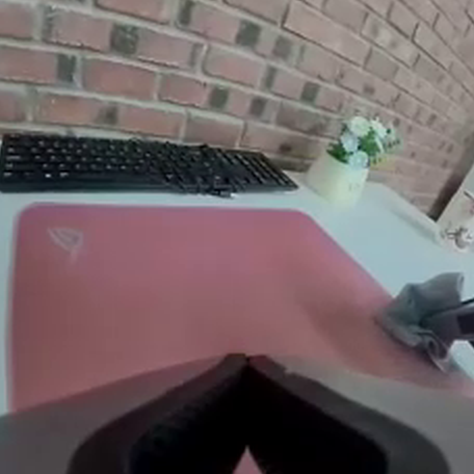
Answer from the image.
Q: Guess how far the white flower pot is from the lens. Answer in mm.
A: 586
